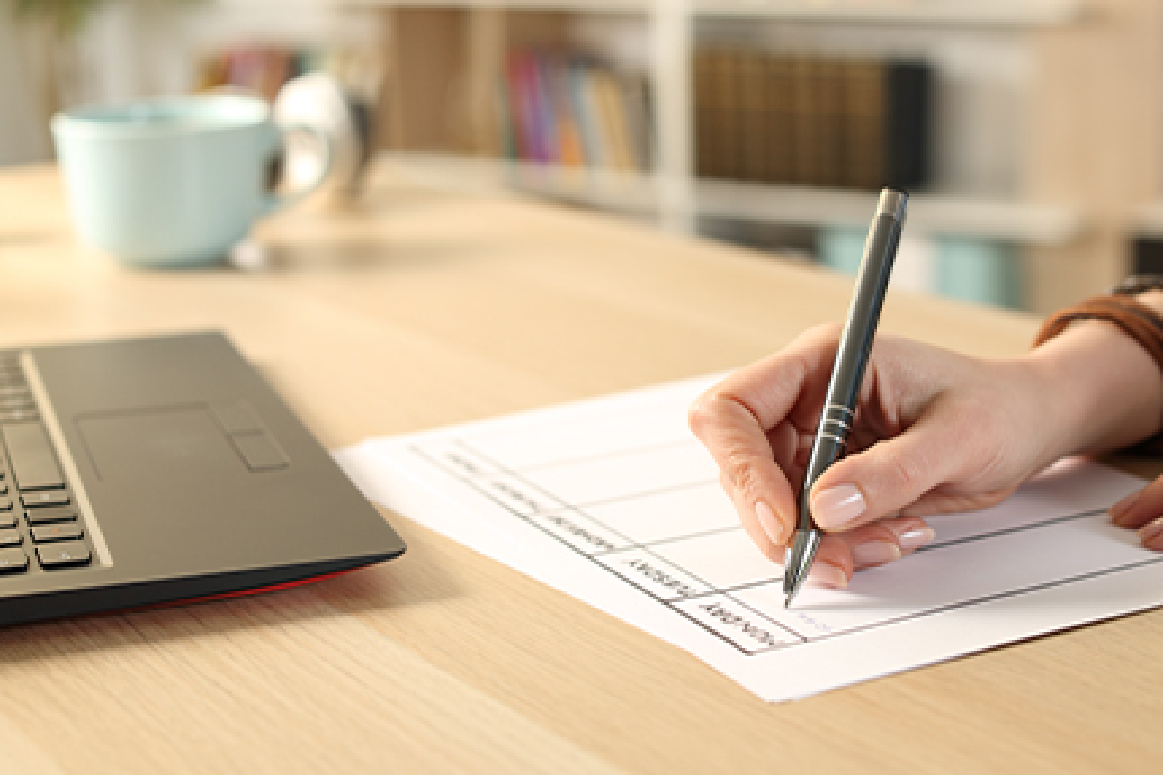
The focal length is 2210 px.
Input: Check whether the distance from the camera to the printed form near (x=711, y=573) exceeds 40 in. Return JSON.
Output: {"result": false}
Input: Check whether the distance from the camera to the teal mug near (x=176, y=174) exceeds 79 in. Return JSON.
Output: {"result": false}
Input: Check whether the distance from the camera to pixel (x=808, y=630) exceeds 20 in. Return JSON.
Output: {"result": true}
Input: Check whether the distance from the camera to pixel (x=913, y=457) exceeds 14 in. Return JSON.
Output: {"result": true}
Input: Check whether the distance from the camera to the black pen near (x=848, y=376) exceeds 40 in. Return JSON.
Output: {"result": false}
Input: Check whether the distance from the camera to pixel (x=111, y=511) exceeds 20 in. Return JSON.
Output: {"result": true}
